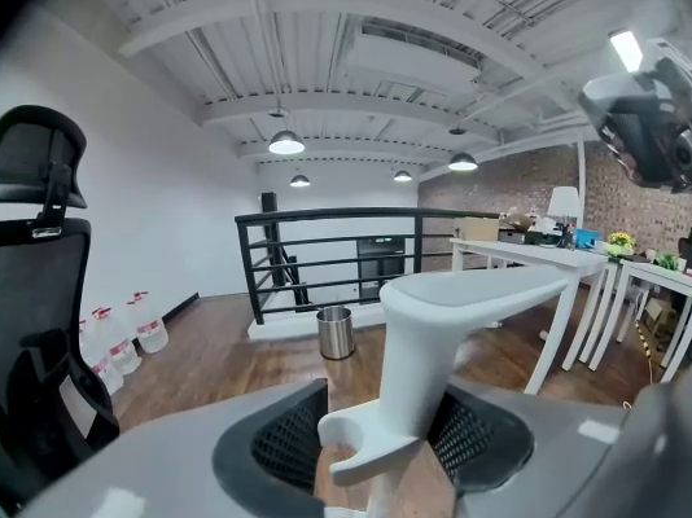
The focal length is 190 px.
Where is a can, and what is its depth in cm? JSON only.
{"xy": [334, 333], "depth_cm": 123.5}
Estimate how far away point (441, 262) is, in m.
6.29
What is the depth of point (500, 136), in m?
3.19
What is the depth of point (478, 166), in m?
4.13
